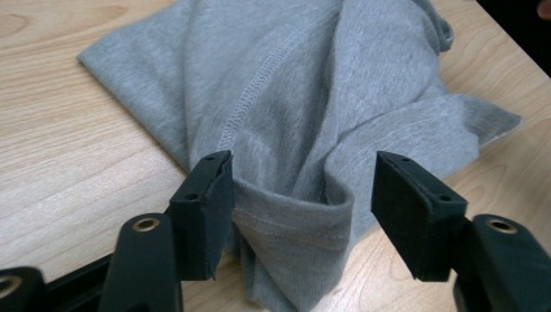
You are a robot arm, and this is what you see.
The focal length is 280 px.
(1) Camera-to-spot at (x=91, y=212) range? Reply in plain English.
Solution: Along the camera's viewing axis, the spot at (x=91, y=212) is 12.3 centimetres out.
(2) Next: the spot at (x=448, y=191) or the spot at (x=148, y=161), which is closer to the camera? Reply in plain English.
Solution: Measured from the camera, the closer of the spot at (x=448, y=191) and the spot at (x=148, y=161) is the spot at (x=448, y=191).
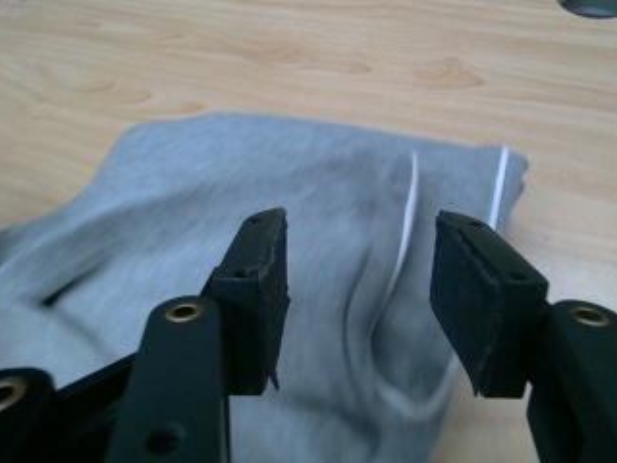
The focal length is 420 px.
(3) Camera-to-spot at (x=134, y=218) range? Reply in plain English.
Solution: Along the camera's viewing axis, the spot at (x=134, y=218) is 21.2 centimetres out.
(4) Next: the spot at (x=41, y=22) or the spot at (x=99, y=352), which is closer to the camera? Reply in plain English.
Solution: Measured from the camera, the closer of the spot at (x=41, y=22) and the spot at (x=99, y=352) is the spot at (x=99, y=352).
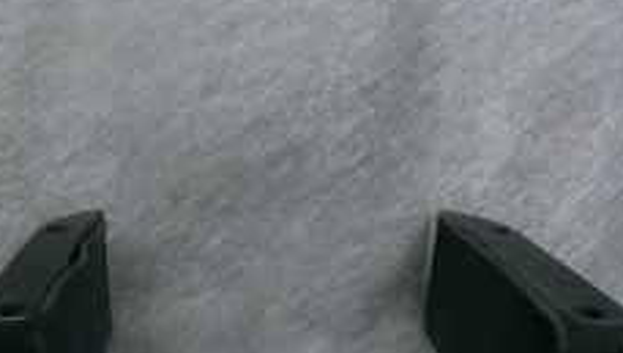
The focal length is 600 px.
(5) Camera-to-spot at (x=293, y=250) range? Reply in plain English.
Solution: Along the camera's viewing axis, the spot at (x=293, y=250) is 9.6 centimetres out.
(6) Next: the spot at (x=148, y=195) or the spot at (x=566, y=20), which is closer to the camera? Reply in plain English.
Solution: Measured from the camera, the closer of the spot at (x=148, y=195) and the spot at (x=566, y=20) is the spot at (x=148, y=195).
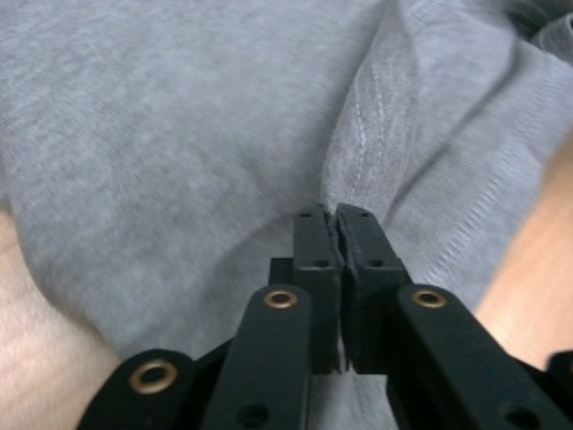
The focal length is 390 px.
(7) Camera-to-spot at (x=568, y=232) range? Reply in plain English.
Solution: Along the camera's viewing axis, the spot at (x=568, y=232) is 17.2 centimetres out.
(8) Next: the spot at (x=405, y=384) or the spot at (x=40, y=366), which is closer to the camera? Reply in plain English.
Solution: Measured from the camera, the closer of the spot at (x=405, y=384) and the spot at (x=40, y=366) is the spot at (x=405, y=384).
